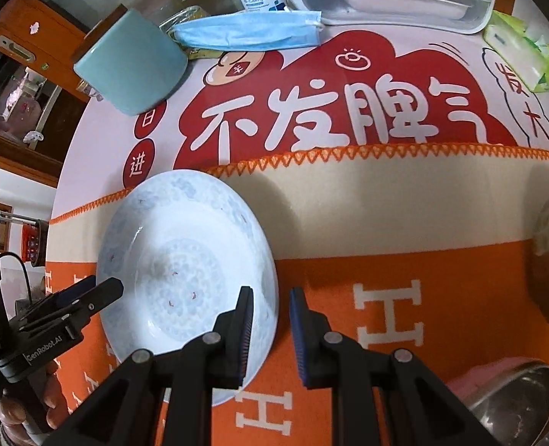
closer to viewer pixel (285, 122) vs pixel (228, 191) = pixel (228, 191)
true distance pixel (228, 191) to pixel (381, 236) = 10.1cm
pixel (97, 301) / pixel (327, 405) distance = 18.7cm
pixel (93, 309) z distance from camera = 12.9cm
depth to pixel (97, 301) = 13.4cm
